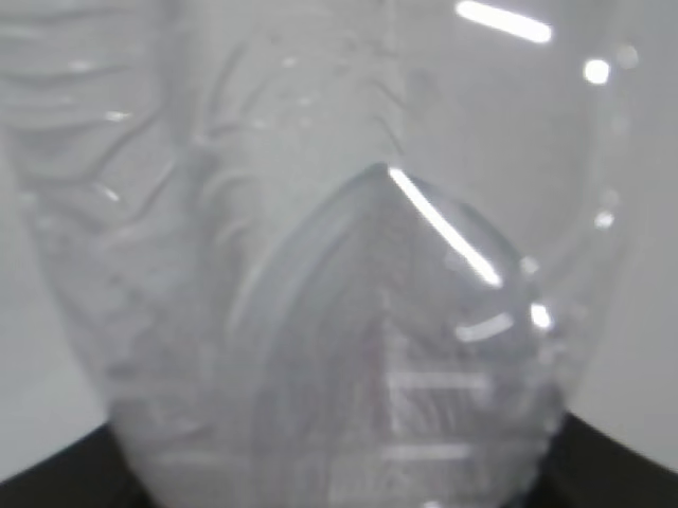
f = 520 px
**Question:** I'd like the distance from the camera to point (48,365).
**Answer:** Roughly 11.2 inches

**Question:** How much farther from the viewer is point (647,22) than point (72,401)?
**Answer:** Roughly 2.1 inches

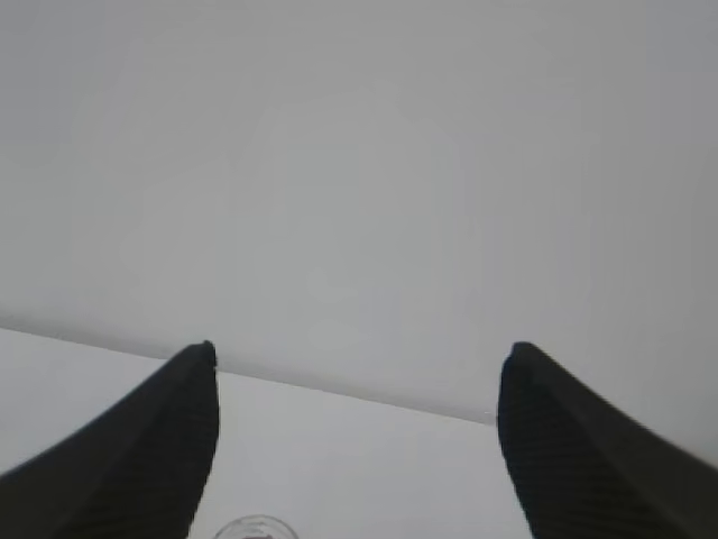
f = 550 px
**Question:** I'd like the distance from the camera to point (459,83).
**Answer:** Roughly 15.9 inches

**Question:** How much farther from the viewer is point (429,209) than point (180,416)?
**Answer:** Roughly 14.1 inches

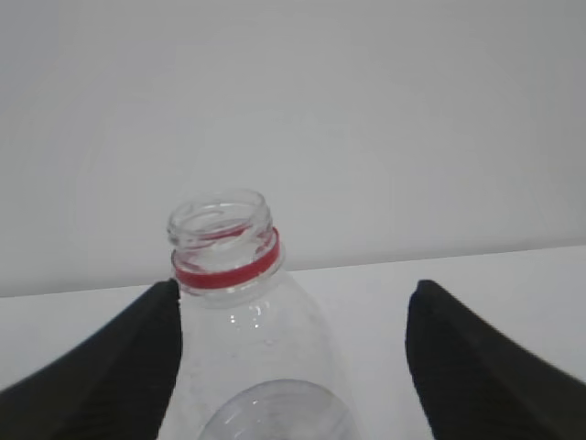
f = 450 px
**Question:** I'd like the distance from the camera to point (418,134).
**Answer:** Roughly 16.8 inches

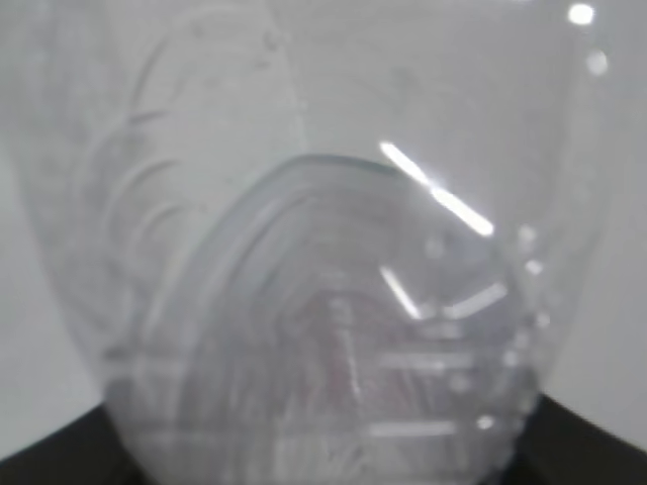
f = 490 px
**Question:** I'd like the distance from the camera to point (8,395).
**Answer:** Roughly 9.9 inches

